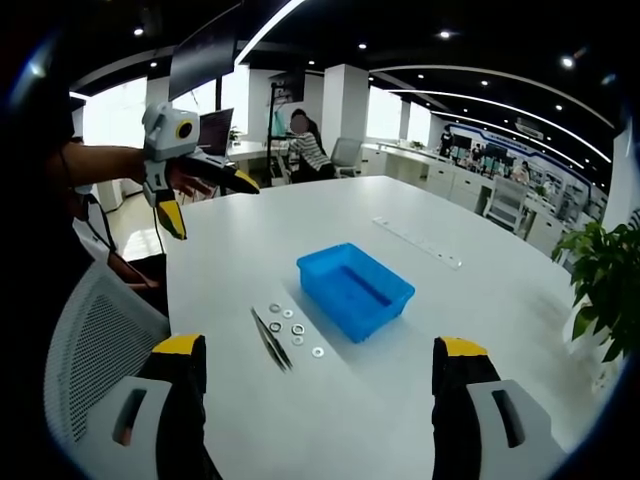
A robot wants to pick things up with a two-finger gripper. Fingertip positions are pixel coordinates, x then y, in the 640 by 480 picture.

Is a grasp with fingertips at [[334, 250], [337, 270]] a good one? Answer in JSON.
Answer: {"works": true}

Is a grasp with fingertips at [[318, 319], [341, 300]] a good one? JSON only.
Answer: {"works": true}

